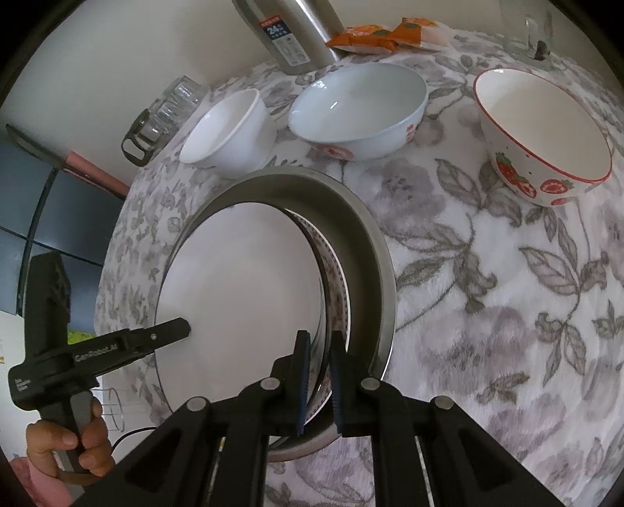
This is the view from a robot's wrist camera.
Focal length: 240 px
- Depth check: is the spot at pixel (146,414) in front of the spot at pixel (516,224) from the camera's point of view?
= no
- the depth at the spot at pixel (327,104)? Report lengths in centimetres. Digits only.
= 18.3
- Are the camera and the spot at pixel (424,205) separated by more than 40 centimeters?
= no
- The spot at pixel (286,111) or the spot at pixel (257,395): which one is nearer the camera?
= spot at pixel (257,395)
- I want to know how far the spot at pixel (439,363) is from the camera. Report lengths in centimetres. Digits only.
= 12.9
